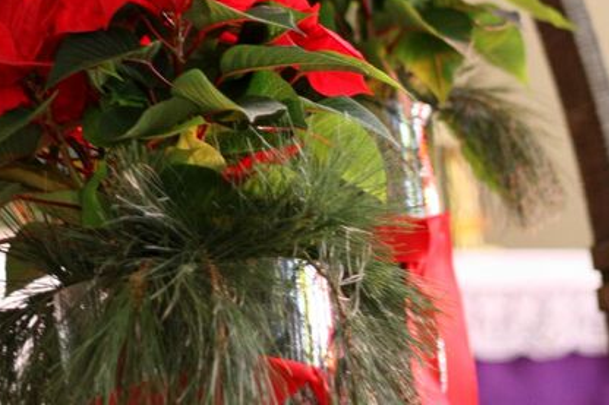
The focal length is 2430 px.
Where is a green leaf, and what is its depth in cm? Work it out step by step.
Position in the image: (296, 60)
Edges: (223, 56), (401, 86)
Size in pixels = sqrt((401 - 223)^2 + (86 - 56)^2) = 181 px
Physical size ≈ 12.3 cm
Depth = focal length * physical size / size in pixels = 2430 * 12.3 / 181 = 165.1 cm
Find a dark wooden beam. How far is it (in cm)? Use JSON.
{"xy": [561, 47], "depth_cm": 217.0}
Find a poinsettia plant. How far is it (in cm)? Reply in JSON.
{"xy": [126, 70], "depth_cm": 167.2}
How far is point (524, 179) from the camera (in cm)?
207.2
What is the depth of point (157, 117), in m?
1.619
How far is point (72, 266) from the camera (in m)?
1.630
